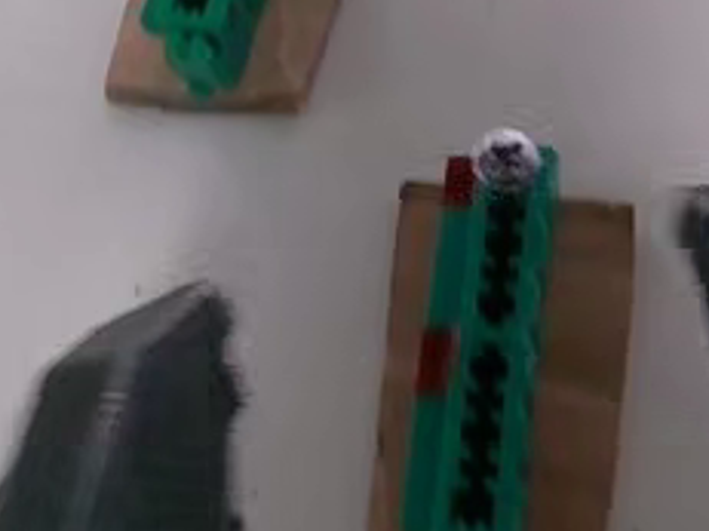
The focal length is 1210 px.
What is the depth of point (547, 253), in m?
0.121
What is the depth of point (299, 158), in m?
0.133
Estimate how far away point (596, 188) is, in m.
0.129
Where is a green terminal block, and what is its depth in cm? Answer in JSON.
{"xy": [495, 231], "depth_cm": 11.8}
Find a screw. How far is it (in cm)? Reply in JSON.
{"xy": [501, 155], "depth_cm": 12.0}
